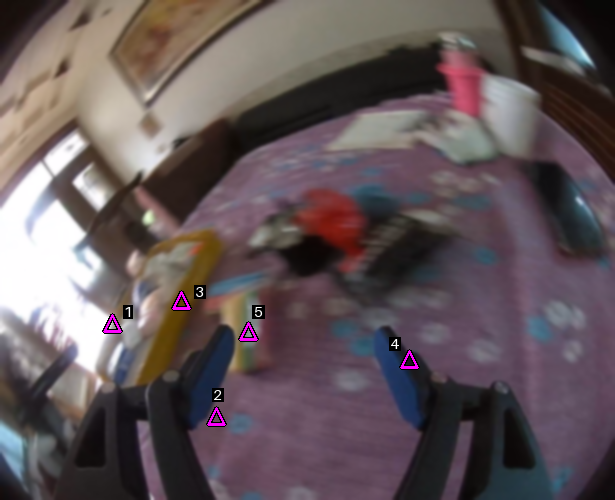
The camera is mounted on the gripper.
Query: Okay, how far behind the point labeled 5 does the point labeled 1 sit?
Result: Estimated 146 millimetres.
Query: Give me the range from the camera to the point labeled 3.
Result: The point labeled 3 sits about 293 millimetres away.
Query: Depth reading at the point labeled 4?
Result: I'd estimate 79 millimetres.
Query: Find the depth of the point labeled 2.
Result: Maybe 186 millimetres.
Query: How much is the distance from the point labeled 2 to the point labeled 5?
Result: I get 97 millimetres.
